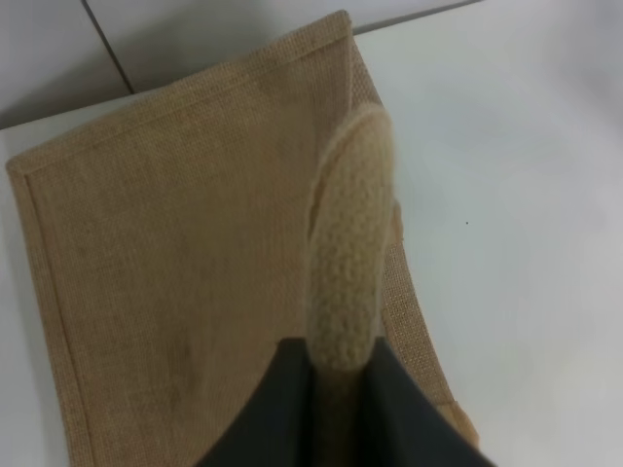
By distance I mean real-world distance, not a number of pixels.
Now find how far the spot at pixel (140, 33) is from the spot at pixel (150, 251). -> The distance is about 15.0 cm.
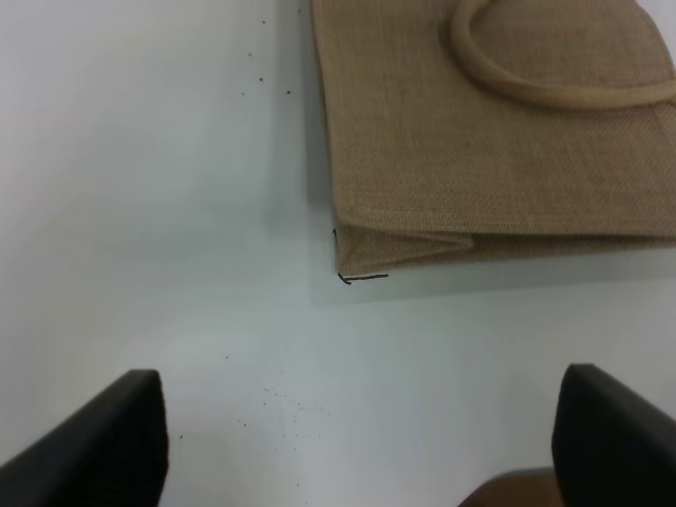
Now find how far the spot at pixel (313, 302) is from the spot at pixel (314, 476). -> The distance is about 9.8 cm.
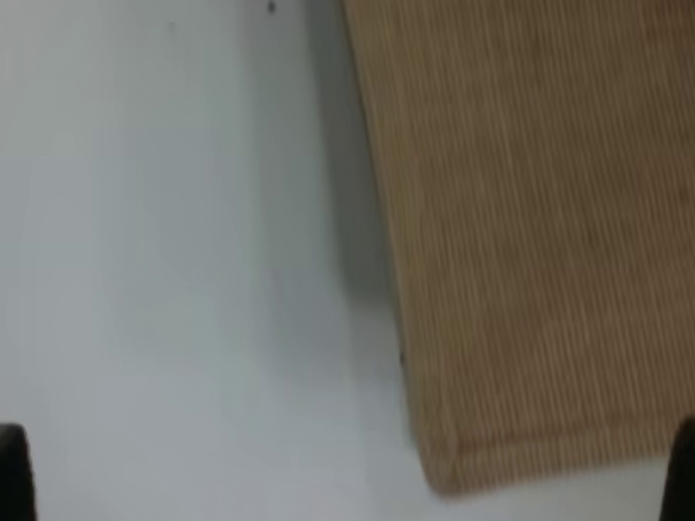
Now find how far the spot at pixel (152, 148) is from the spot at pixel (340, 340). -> The distance is about 9.0 cm.
